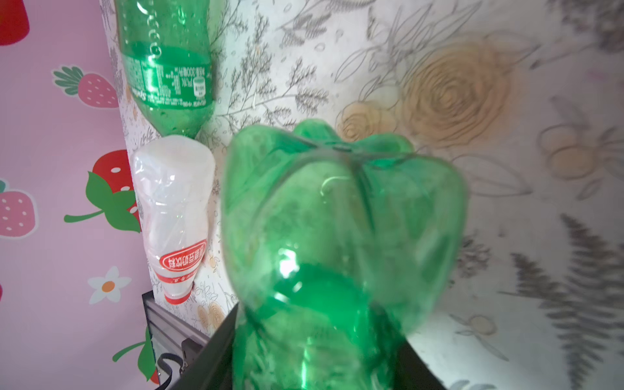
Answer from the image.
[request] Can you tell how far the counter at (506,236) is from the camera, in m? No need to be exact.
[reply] Looks like 0.08 meters.
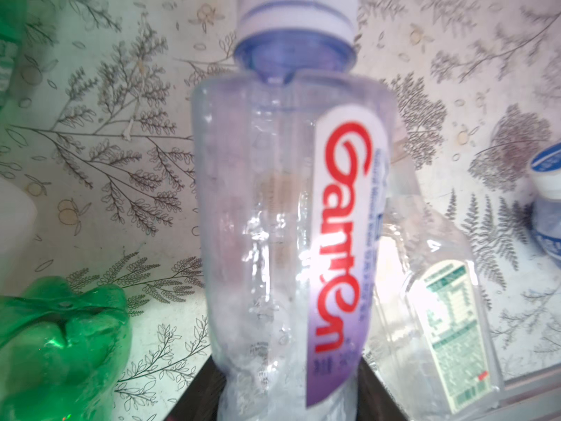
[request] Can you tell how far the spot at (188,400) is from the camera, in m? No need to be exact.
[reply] Looks like 0.06 meters.
